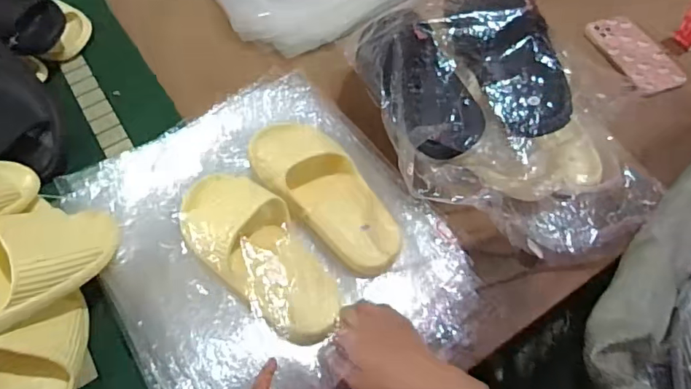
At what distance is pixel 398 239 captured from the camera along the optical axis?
58.0cm

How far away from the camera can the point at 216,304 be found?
527 mm

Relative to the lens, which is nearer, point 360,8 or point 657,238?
point 657,238

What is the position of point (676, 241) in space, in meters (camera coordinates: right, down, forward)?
(0.403, 0.057, 0.593)

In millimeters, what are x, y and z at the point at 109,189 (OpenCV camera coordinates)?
(-289, -6, 597)

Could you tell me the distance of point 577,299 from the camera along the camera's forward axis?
0.67 m

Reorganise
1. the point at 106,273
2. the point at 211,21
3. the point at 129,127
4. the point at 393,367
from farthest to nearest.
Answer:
the point at 211,21 → the point at 129,127 → the point at 106,273 → the point at 393,367

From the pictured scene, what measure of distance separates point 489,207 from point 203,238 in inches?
12.69

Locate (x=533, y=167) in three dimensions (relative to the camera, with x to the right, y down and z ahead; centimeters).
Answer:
(22.6, -3.3, 58.3)

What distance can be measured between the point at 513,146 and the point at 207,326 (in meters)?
0.39

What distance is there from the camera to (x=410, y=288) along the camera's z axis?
562 mm

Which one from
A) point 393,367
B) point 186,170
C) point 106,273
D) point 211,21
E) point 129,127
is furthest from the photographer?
point 211,21

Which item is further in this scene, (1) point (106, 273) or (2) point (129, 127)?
(2) point (129, 127)

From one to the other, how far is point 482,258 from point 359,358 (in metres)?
0.27

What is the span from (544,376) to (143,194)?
0.57 meters

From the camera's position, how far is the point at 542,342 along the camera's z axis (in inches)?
26.62

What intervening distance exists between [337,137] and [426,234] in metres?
0.17

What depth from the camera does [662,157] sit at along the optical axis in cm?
68.4

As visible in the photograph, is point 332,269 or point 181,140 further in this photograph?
point 181,140

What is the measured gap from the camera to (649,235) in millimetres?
580

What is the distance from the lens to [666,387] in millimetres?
566

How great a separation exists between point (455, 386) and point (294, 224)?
0.26 metres

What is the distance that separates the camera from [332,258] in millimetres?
582
